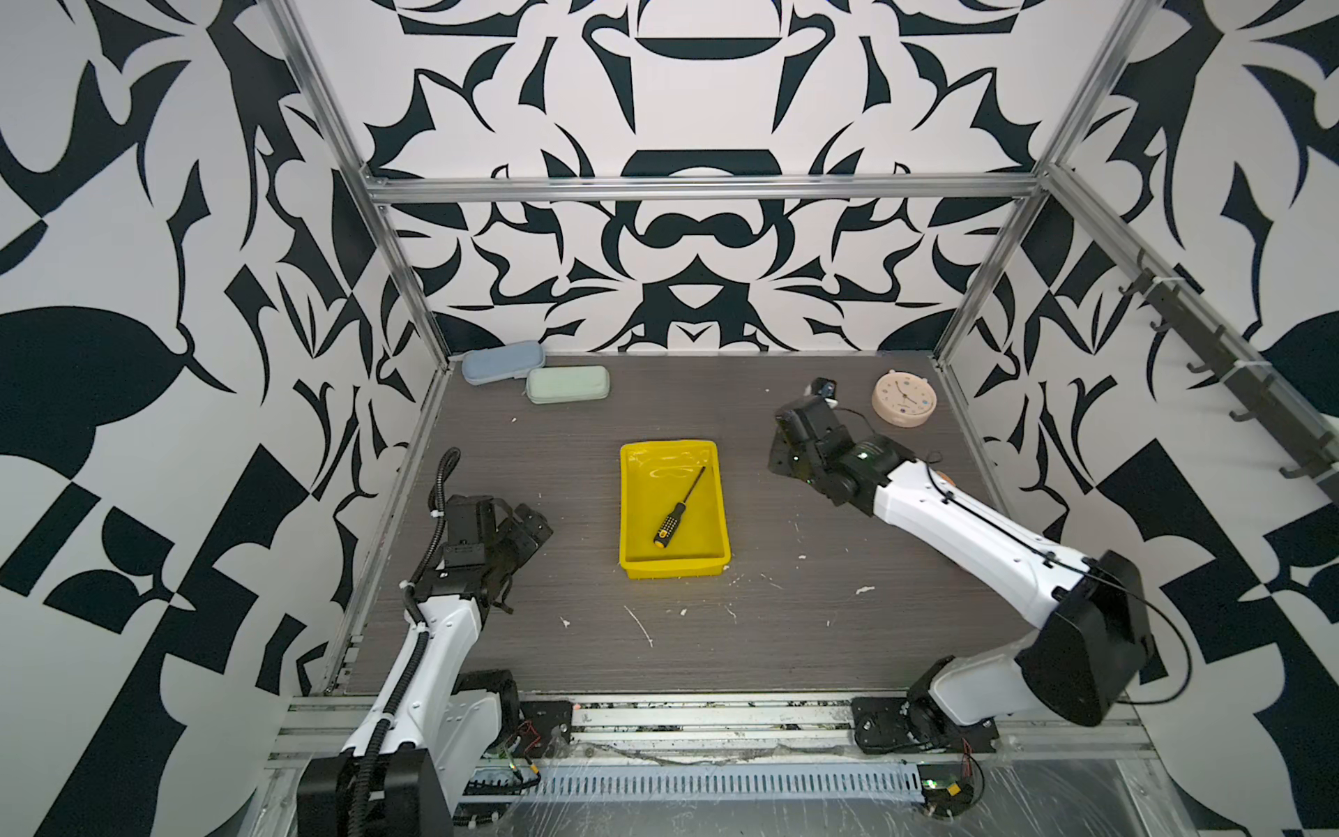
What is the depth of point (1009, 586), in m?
0.469
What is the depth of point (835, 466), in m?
0.588
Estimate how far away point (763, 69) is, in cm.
82.0
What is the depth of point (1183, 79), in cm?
69.3
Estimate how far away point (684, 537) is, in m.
0.941
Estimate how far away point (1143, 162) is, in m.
0.756
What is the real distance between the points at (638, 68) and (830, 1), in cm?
29.1
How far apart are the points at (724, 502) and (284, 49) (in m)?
0.962
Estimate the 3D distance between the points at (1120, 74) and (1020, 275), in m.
0.333
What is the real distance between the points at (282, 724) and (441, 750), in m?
0.426
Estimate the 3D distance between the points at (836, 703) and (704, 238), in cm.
84.2
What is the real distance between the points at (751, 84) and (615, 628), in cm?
89.5
